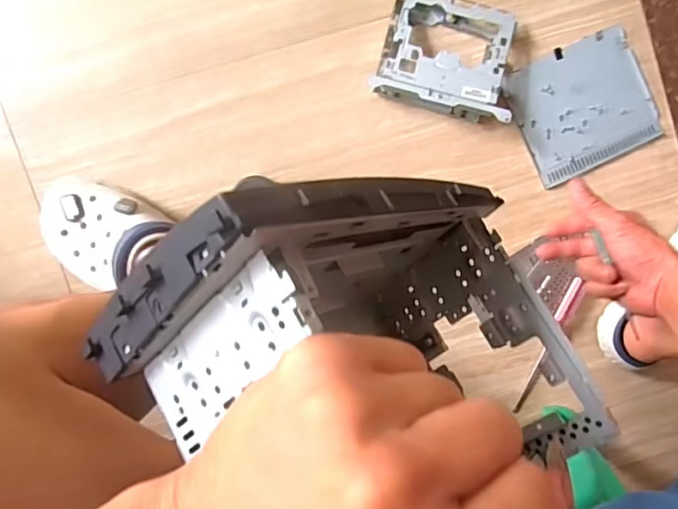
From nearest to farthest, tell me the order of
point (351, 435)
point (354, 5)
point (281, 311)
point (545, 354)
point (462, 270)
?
point (351, 435) → point (281, 311) → point (545, 354) → point (462, 270) → point (354, 5)

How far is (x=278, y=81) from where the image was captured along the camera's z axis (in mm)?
659

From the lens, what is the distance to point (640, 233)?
16.48 inches

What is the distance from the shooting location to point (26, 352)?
27.3 centimetres

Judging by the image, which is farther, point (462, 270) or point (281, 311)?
point (462, 270)

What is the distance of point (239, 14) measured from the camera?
657 millimetres

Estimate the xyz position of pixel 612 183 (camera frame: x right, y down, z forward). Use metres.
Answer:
(0.357, -0.093, 0.638)

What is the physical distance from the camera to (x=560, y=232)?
1.661ft

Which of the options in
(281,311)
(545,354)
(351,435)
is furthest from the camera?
(545,354)

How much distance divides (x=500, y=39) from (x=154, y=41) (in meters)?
0.416

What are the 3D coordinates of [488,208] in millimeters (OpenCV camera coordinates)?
(96, -29, 321)

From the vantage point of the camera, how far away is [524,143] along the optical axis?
64.3 cm

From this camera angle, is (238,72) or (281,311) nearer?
(281,311)

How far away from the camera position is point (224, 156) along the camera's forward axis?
2.209ft

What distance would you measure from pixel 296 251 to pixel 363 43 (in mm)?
516

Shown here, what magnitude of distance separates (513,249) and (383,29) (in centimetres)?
31.6

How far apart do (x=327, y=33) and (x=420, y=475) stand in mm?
619

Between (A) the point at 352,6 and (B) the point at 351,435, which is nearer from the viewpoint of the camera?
(B) the point at 351,435

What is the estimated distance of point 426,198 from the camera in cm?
25.3

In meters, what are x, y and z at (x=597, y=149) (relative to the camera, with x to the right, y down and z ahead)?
(0.333, -0.134, 0.630)

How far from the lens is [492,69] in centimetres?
60.3

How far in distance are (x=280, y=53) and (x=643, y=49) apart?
1.487 ft

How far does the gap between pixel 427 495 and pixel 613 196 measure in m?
0.643
